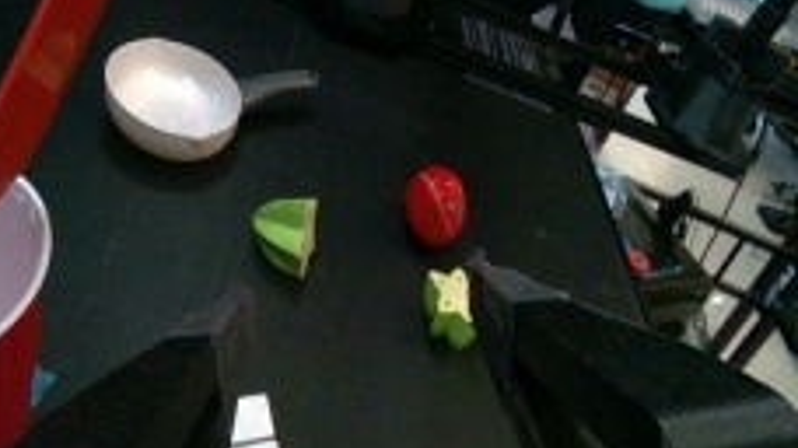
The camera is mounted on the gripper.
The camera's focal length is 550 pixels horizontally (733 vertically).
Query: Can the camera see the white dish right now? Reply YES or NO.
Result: YES
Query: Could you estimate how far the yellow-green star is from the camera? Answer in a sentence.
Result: The depth is 0.435 meters.
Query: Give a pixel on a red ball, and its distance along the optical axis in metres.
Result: [432, 208], 0.491 meters
